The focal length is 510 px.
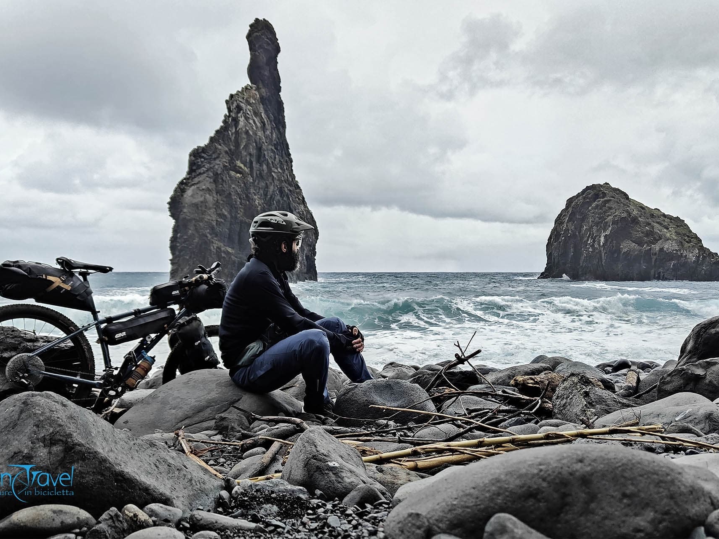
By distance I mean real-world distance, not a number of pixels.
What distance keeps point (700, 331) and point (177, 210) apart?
5634cm

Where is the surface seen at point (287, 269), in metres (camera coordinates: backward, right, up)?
(-4.55, -0.64, 0.00)

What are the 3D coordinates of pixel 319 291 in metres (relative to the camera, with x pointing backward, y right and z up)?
(-37.61, -2.99, -1.60)

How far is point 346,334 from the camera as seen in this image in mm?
4663

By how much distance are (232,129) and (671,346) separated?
56905 millimetres

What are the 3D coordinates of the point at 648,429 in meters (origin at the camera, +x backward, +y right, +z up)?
(-2.57, 1.45, -0.80)

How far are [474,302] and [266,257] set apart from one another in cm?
1840

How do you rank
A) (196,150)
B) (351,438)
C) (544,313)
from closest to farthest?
(351,438) → (544,313) → (196,150)

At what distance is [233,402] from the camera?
13.9 feet

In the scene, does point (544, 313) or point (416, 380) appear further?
point (544, 313)

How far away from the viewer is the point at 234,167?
6056 cm

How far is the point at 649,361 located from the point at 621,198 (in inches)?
3008

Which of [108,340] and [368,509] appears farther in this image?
[108,340]

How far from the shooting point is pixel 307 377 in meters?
4.20

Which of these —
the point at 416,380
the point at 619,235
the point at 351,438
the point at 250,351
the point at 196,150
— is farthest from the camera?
the point at 619,235

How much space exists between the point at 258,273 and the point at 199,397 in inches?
45.4

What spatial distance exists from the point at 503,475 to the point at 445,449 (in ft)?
3.79

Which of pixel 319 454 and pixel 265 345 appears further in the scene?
pixel 265 345

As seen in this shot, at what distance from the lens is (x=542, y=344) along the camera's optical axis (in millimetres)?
13696

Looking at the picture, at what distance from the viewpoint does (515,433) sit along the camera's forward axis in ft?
9.95

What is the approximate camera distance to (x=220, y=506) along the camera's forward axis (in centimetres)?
205

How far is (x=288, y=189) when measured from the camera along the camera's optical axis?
227ft

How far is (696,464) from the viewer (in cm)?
208
